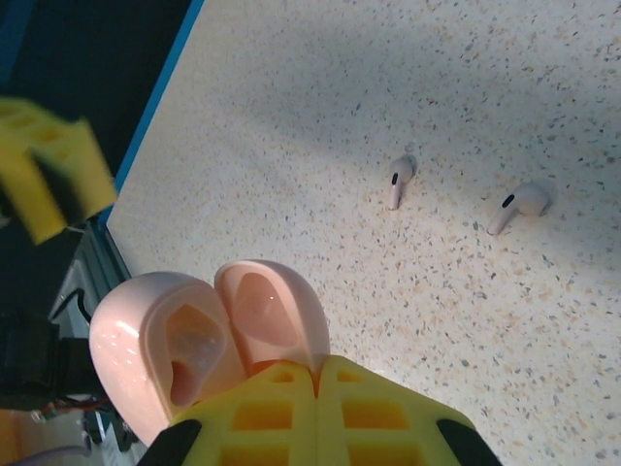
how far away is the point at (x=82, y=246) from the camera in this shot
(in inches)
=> ~26.0 in
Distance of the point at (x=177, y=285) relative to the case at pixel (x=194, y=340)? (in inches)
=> ~0.5 in
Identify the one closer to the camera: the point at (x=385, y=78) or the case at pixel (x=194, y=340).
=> the case at pixel (x=194, y=340)
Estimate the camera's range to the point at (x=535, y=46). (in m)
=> ~0.212 m
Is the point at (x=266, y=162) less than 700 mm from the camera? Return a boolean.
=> true
